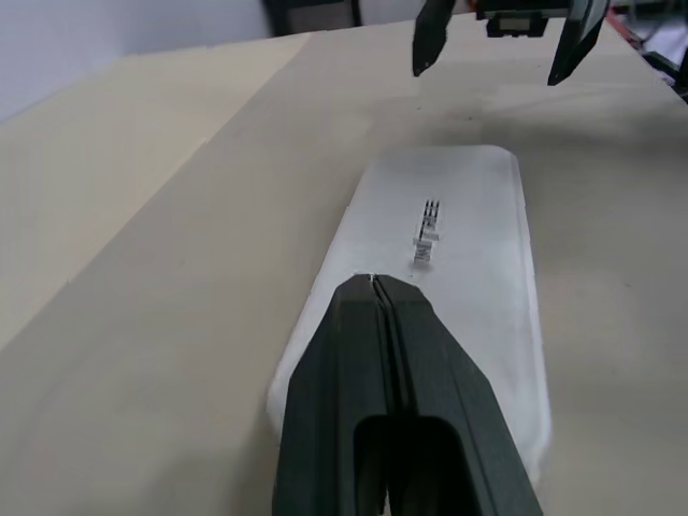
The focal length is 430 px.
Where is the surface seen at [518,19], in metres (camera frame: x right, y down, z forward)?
(0.102, -0.140, 0.246)

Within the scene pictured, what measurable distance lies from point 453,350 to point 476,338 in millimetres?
65

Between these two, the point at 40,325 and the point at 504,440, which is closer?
the point at 504,440

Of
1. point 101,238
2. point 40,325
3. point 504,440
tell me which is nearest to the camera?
point 504,440

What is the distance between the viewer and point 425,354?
6.5 cm

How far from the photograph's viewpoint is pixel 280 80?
1.649 feet

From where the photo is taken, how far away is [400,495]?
66 mm

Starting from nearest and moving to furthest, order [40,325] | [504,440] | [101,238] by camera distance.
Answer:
1. [504,440]
2. [40,325]
3. [101,238]

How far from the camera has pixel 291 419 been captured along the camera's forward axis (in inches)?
2.37

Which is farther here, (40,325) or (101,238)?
(101,238)

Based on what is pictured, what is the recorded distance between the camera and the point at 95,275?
0.827ft

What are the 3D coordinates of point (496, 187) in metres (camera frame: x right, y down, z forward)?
(0.071, -0.033, 0.197)

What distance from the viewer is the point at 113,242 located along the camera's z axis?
0.278 m

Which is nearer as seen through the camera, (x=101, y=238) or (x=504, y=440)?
(x=504, y=440)

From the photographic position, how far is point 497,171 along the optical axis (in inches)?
8.29

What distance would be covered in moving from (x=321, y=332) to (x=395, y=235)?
0.105 metres

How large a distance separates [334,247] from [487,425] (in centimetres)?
12.2

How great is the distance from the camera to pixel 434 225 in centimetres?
17.5

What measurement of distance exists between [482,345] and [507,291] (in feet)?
0.089

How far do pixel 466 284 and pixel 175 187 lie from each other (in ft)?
0.829

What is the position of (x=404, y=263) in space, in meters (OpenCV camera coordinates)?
(0.022, 0.002, 0.156)

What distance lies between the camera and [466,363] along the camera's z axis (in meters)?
0.066

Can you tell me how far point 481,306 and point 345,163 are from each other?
188 mm
